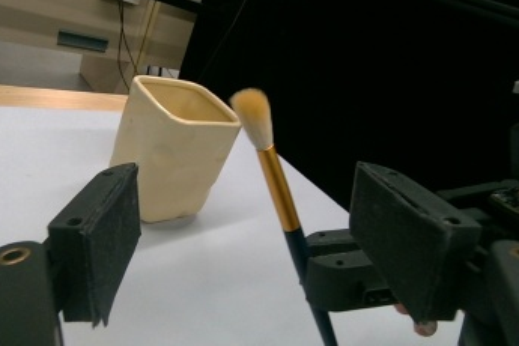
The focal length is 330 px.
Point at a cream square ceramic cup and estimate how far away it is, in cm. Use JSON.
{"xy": [179, 125], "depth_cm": 23.6}
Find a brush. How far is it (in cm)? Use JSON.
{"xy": [248, 101], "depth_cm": 10.7}
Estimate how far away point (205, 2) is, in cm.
137.6
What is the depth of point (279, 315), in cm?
26.2
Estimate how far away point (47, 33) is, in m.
1.27
